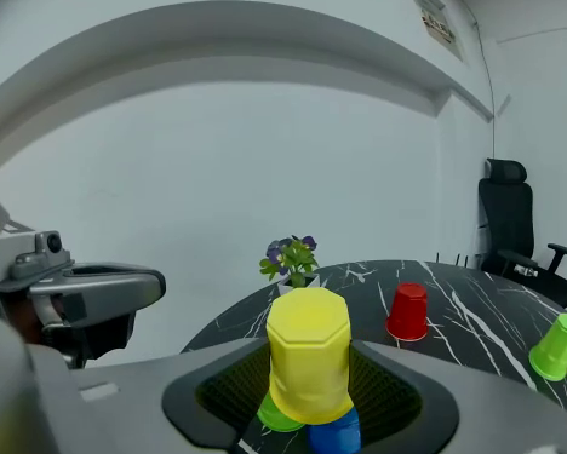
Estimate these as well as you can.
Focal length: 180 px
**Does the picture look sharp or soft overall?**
The picture looks somewhat soft, with little fine detail.

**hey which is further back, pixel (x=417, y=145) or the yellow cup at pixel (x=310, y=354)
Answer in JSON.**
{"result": "pixel (x=417, y=145)"}

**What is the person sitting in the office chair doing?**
Nobody is sitting in the chair.

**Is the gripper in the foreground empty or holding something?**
It is holding something between its fingers.

